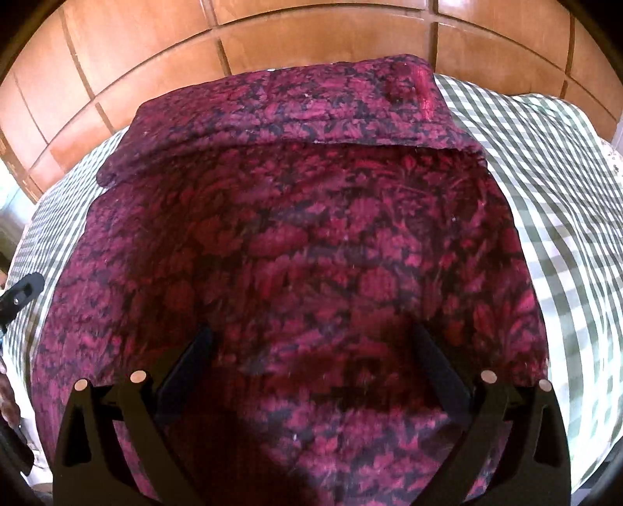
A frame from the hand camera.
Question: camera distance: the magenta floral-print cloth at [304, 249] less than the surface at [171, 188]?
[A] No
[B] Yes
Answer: [B]

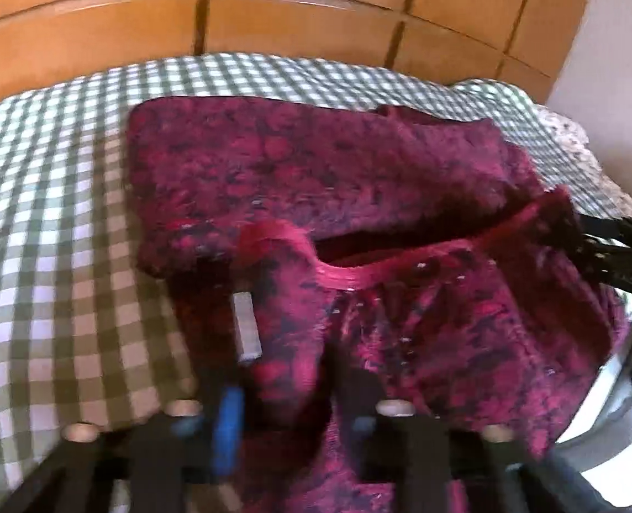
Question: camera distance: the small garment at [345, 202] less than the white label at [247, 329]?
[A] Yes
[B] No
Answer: [B]

